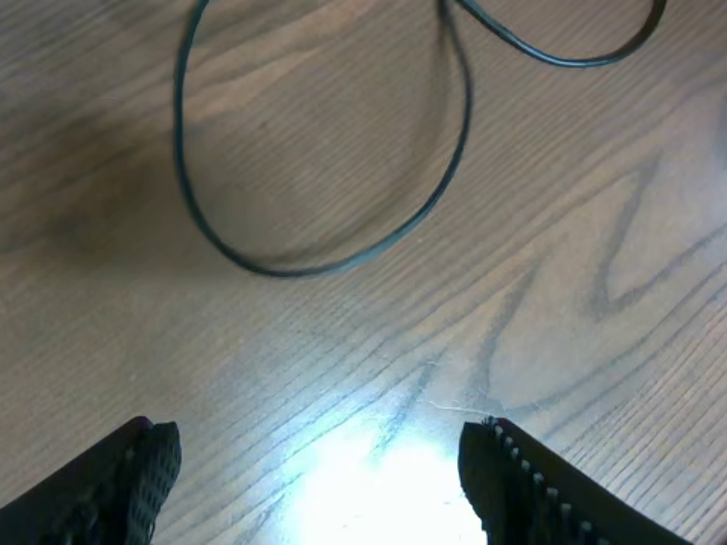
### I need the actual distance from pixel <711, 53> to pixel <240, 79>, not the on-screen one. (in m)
approx. 0.314m

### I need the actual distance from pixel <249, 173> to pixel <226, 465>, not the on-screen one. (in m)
approx. 0.159m

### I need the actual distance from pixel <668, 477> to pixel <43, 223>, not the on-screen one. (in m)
approx. 0.386m

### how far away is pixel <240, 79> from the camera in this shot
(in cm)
approx. 27.8cm

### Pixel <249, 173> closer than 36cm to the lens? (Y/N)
Y

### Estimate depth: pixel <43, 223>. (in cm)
approx. 24.6cm

